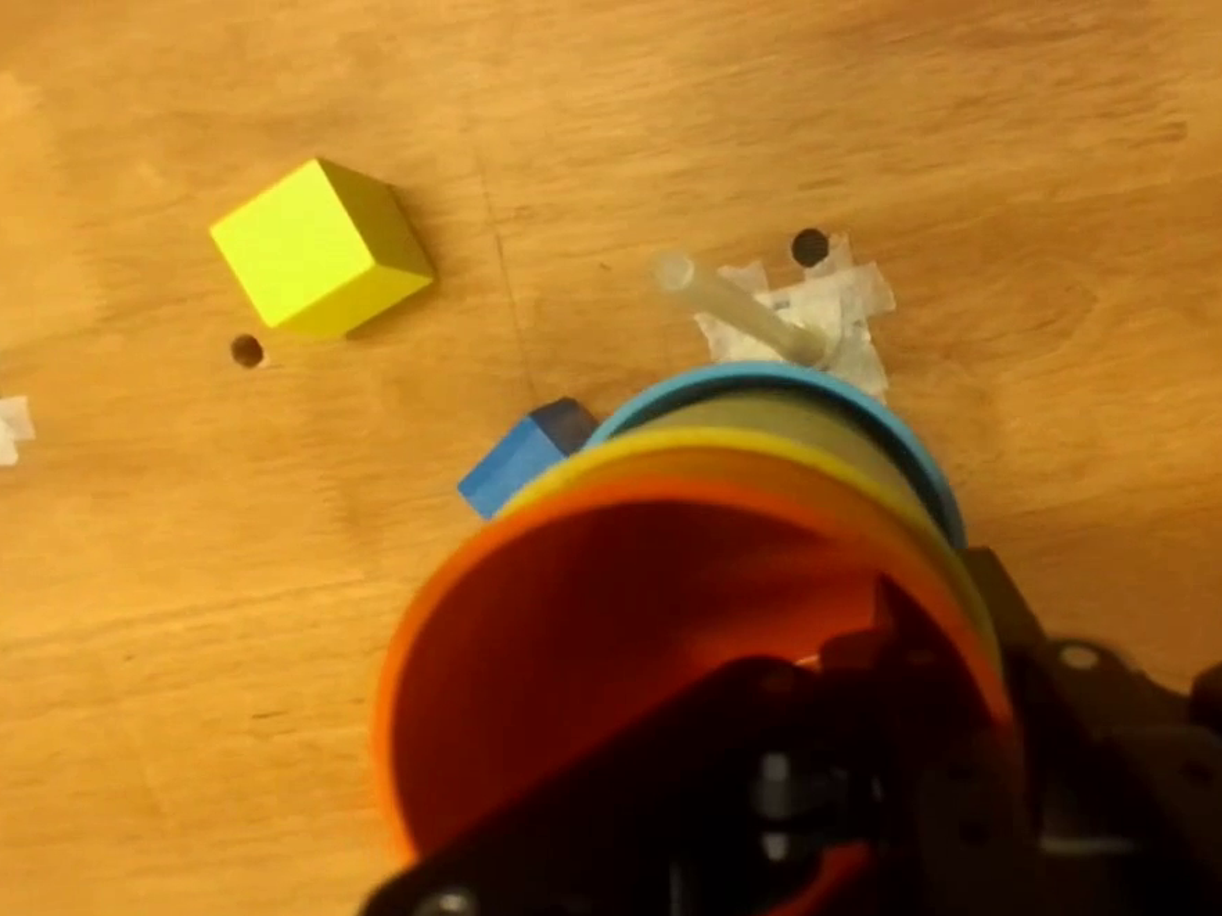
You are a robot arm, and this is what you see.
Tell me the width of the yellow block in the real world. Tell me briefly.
The real-world width of the yellow block is close to 4.4 cm.
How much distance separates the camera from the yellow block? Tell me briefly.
The camera sees the yellow block at a depth of 24.3 cm.
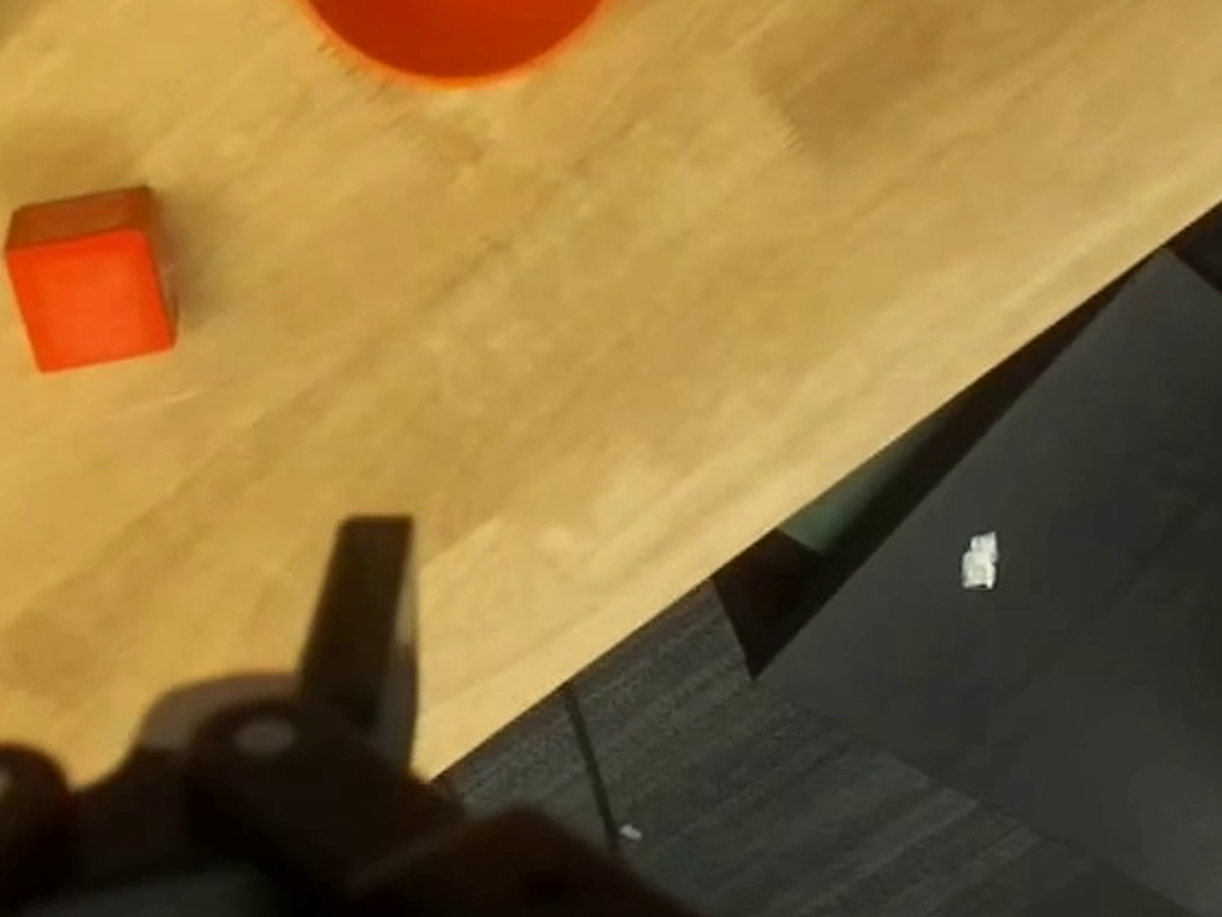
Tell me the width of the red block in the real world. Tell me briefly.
The real-world width of the red block is close to 3.8 cm.
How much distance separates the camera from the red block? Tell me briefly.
The camera sees the red block at a depth of 41.8 cm.
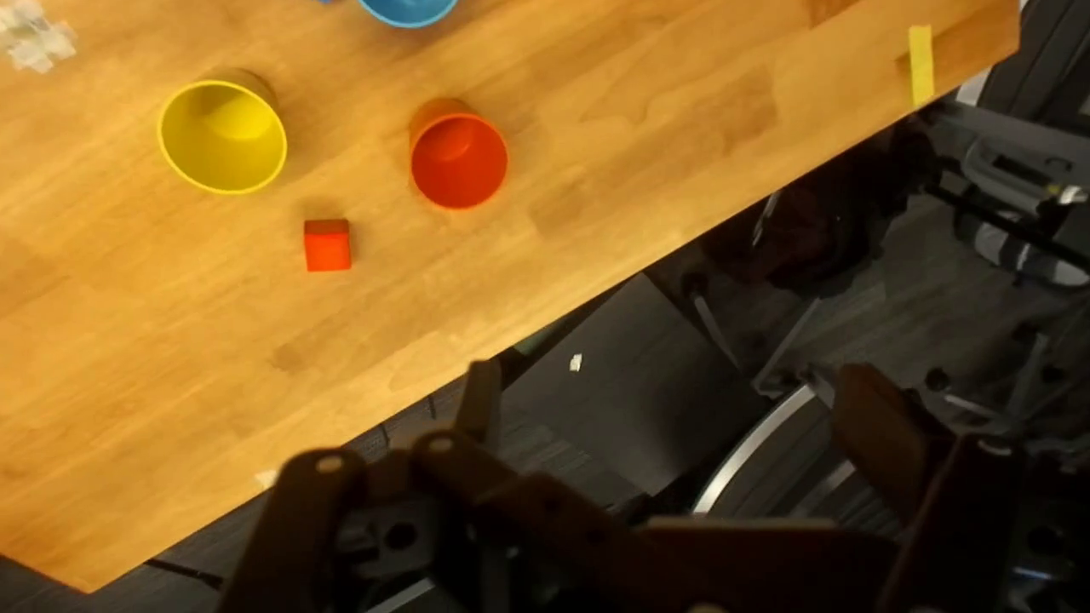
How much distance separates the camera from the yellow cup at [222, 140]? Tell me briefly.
The camera sees the yellow cup at [222, 140] at a depth of 49.1 cm.
